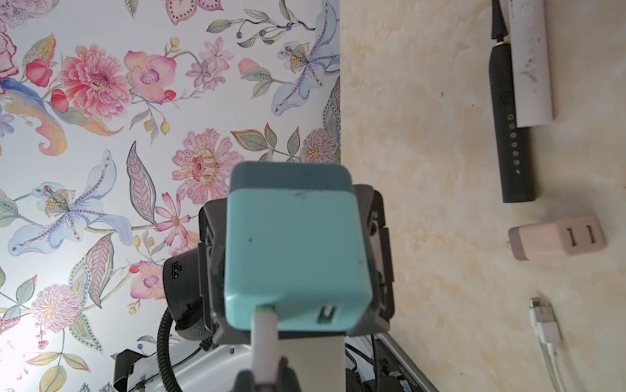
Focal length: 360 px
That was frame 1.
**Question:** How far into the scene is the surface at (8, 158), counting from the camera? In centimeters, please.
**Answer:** roughly 61.4 centimeters

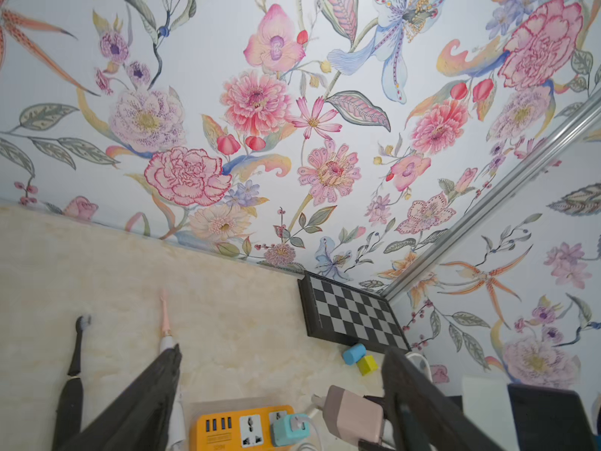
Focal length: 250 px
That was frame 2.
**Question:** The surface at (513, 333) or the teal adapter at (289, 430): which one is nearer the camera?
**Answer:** the teal adapter at (289, 430)

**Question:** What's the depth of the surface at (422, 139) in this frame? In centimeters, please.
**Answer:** roughly 58.9 centimeters

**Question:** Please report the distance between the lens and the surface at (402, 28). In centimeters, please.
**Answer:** roughly 43.7 centimeters

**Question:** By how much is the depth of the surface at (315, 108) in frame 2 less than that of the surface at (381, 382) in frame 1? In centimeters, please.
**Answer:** 11.8 centimeters

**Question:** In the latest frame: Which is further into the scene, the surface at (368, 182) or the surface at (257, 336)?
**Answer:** the surface at (368, 182)

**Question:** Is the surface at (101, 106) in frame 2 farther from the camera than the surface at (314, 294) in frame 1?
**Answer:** yes

